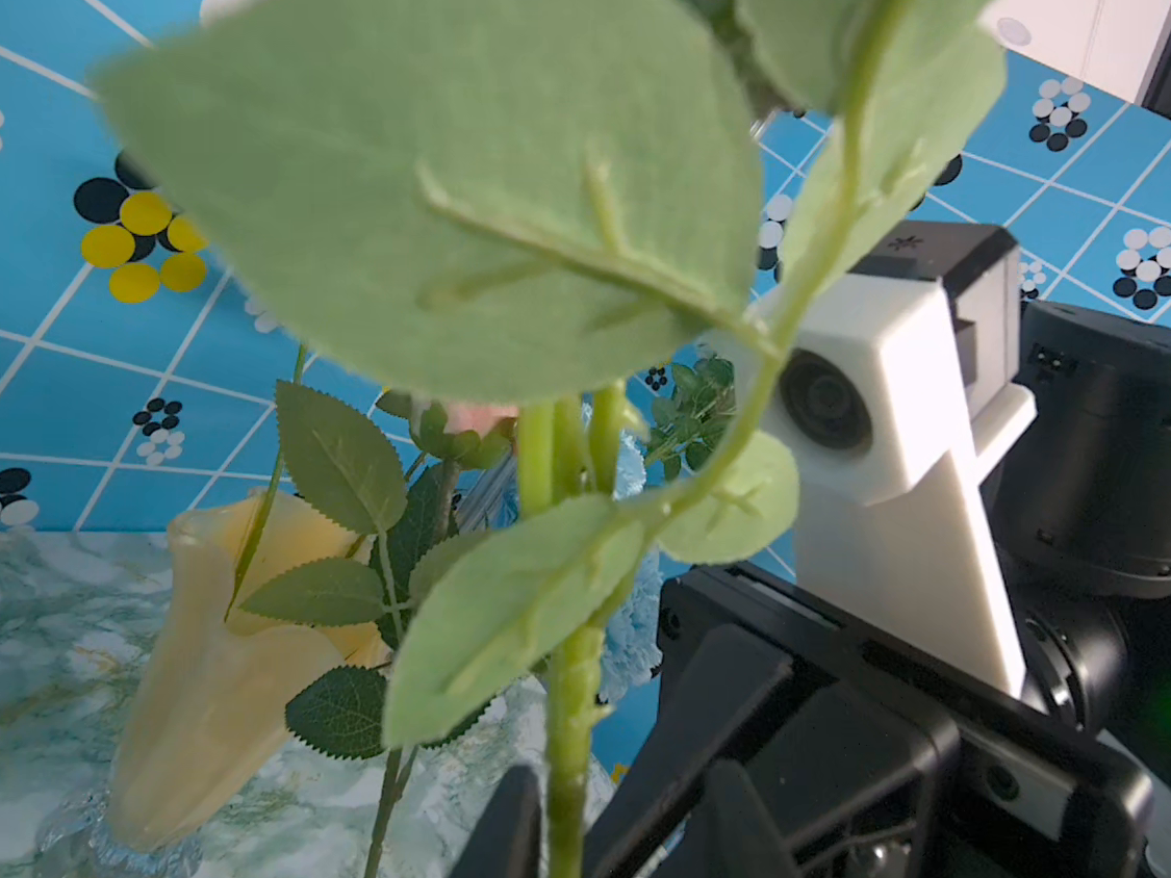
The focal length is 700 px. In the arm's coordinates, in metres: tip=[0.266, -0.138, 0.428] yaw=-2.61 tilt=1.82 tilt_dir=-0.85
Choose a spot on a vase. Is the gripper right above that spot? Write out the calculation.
Vase: at (232, 667)
Going straight down, the gripper lands: below the image
Gap right in the image ≈ -0.090 m
Gap up in the image ≈ 0.245 m
Image right, in the arm's axes = (cos(yaw), sin(yaw)) = (cos(-2.61), sin(-2.61)) = (-0.862, -0.507)
Image up, in the arm's axes = (-sin(yaw), cos(yaw)) = (0.507, -0.862)
Move = gap right × image right + gap up × image up = -0.090 × (-0.862, -0.507) + 0.245 × (0.507, -0.862) = (0.202, -0.166) m
New position = tip + move = (0.266, -0.138) + (0.202, -0.166) = (0.468, -0.304) m
Distance to move = √(0.202² + (-0.166)²) = 0.261 m
Lined up (within 0.02 m)? 0.261 ≥ 0.02, so no
